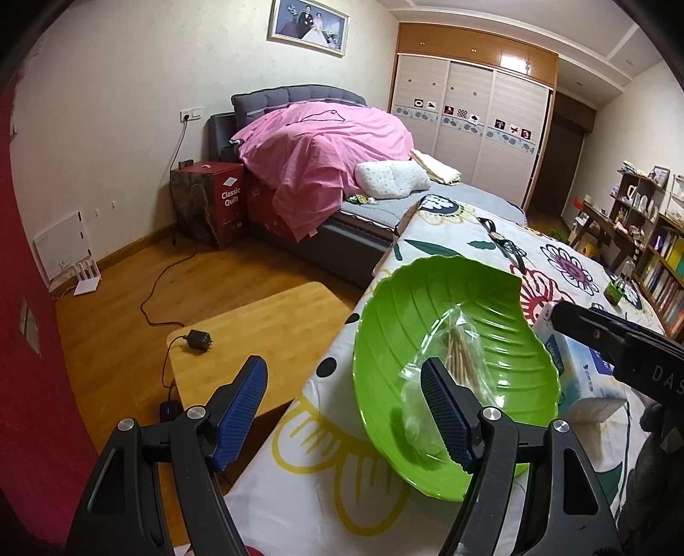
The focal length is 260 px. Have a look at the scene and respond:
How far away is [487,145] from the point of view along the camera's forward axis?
2.80 m

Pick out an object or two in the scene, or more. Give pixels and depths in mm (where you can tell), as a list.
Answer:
- wooden stool (256, 337): 742 mm
- green leaf-shaped tray (397, 316): 228 mm
- tissue pack (586, 380)
- floral-covered table (555, 256): 416 mm
- bed (370, 251): 1267 mm

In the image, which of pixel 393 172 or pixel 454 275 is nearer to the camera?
pixel 454 275

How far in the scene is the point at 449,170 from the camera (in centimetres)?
221.0

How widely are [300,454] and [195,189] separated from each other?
1.72 meters

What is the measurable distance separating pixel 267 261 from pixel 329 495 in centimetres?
150.8

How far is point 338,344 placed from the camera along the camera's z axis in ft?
0.72

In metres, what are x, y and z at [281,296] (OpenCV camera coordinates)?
(-0.215, 0.022, 0.899)

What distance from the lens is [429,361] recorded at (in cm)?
10.8

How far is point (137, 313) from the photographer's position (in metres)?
1.07

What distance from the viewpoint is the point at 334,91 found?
213.3 centimetres

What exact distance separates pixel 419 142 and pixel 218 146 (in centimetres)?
293.5

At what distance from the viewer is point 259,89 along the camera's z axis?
1665 millimetres

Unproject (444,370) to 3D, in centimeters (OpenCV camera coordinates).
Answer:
(4.2, 3.3, 10.0)

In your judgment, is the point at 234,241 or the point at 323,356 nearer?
the point at 323,356

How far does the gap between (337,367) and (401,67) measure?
4.37 meters

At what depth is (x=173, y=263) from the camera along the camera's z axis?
1420mm

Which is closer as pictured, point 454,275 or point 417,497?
point 417,497
